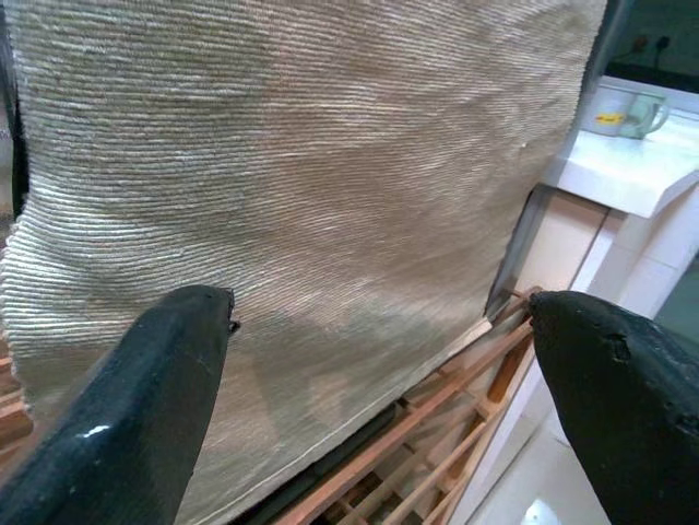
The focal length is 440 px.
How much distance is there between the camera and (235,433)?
20.2 centimetres

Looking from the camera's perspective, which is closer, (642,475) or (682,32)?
(642,475)

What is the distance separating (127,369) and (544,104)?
0.940 feet

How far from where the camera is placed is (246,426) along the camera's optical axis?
0.204m

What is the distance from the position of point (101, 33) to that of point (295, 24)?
51 millimetres

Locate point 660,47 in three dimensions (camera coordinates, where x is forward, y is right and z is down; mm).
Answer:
(881, 627, -423)

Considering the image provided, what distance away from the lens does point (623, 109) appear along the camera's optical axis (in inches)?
29.53

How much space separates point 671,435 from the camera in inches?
2.38

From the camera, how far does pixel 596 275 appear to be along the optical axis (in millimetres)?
528

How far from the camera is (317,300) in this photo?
0.624ft

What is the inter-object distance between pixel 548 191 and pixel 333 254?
282 millimetres

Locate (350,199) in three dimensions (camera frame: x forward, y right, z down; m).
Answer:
(0.178, 0.000, -0.023)

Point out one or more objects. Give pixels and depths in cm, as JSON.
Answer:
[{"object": "cloth", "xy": [307, 197], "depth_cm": 16.0}]

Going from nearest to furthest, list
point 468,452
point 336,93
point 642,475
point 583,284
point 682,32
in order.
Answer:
point 642,475, point 336,93, point 583,284, point 468,452, point 682,32

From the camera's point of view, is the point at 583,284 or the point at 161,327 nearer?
the point at 161,327

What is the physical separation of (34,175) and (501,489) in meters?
1.053

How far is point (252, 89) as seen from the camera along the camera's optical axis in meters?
0.126

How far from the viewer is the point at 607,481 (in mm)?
75
